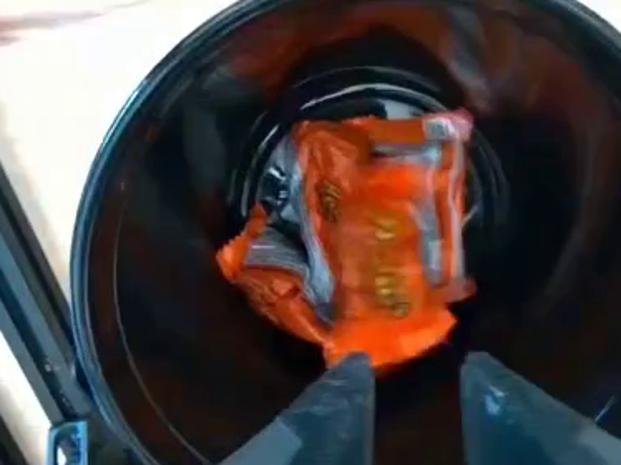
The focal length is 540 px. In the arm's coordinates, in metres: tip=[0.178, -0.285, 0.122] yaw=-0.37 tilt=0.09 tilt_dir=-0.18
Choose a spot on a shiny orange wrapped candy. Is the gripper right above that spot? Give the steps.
Shiny orange wrapped candy: pixel (377, 239)
Where the gripper would land: (378, 260)
Error right in the image ≈ -0.001 m
Error up in the image ≈ 0.007 m
Image right, in the arm's axes = (cos(yaw), sin(yaw)) = (cos(-0.37), sin(-0.37)) = (0.932, -0.362)
Image up, in the arm's axes = (-sin(yaw), cos(yaw)) = (0.362, 0.932)
Move = error right × image right + error up × image up = -0.001 × (0.932, -0.362) + 0.007 × (0.362, 0.932) = (0.002, 0.007) m
Goal = tip + move = (0.178, -0.285) + (0.002, 0.007) = (0.180, -0.278) m
Distance to move = √(0.002² + 0.007²) = 0.007 m
Lined up (within 0.02 m)? 0.007 < 0.02, so yes
